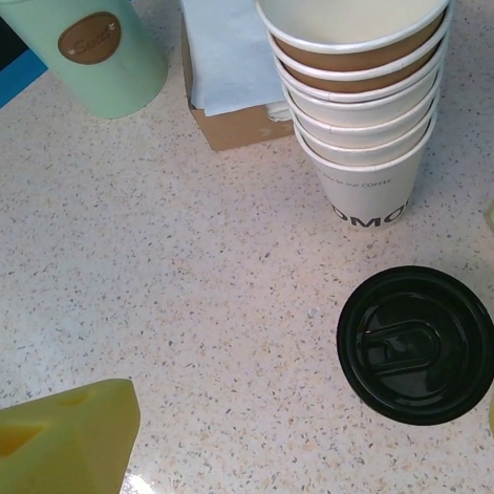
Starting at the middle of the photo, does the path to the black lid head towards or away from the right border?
towards

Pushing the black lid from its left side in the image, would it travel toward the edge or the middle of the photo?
the edge

